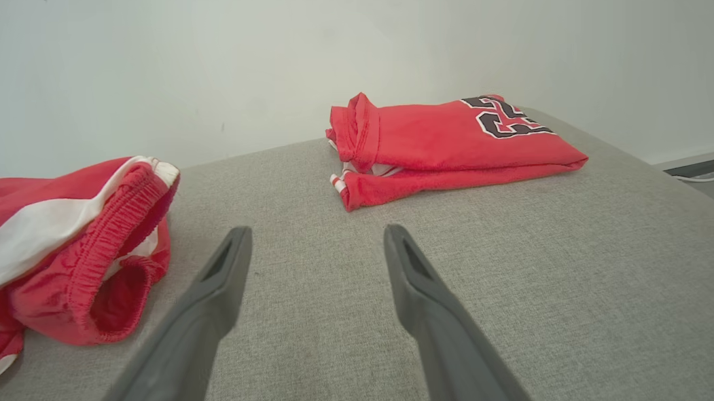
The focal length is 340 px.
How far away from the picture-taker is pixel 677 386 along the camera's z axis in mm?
147

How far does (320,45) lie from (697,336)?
514 mm

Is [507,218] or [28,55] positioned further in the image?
[28,55]

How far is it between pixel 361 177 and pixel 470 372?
0.214 meters

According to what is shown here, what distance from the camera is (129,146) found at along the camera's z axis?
537 millimetres

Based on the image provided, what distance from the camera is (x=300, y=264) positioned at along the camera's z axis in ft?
0.752

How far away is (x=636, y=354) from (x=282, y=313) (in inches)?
7.05

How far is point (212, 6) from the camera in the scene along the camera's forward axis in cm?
46.0

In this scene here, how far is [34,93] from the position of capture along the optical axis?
468 millimetres

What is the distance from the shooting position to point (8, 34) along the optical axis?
42.3 centimetres

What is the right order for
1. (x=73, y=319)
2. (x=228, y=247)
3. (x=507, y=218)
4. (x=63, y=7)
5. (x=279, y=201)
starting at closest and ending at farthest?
(x=228, y=247), (x=73, y=319), (x=507, y=218), (x=279, y=201), (x=63, y=7)

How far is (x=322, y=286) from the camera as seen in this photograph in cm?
21.2

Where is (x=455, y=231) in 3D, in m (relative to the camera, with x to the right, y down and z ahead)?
(0.069, 0.022, 0.242)

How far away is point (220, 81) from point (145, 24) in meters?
0.128

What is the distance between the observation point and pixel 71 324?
17.6cm

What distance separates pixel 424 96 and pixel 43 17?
59.2 centimetres

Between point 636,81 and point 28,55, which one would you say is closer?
point 28,55

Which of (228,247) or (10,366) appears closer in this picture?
(228,247)

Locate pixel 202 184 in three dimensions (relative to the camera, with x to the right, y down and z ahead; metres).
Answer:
(-0.169, -0.017, 0.352)

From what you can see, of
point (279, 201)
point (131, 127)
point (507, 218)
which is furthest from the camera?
point (131, 127)

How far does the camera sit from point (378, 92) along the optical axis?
567 millimetres

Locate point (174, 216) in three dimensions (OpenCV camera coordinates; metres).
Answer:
(-0.170, 0.015, 0.298)

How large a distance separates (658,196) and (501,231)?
12.3cm
